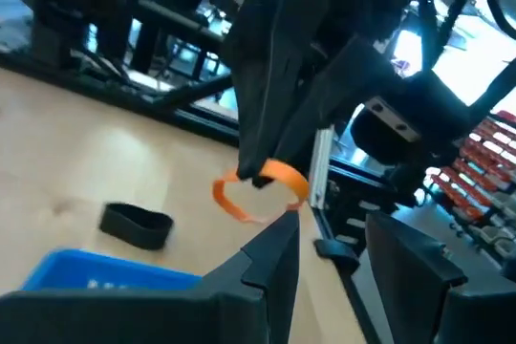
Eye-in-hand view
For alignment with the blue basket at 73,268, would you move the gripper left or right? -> Left.
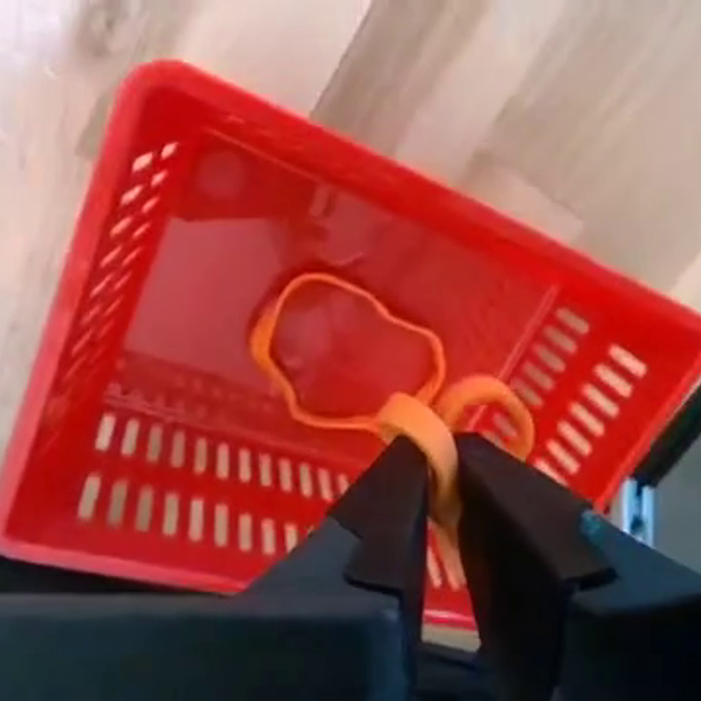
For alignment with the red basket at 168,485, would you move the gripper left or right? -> Left.
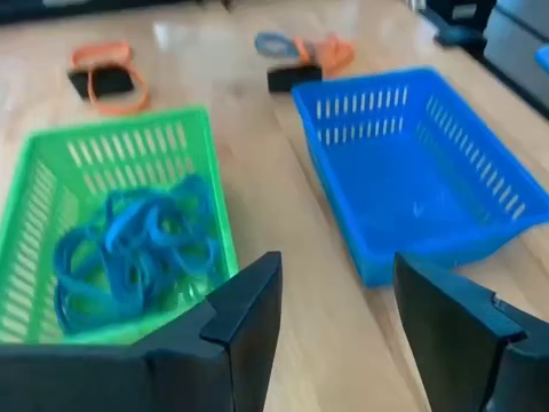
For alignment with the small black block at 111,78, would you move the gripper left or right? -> Left.
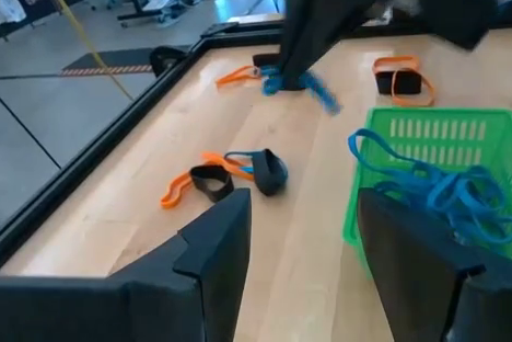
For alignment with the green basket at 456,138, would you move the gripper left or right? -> Right.
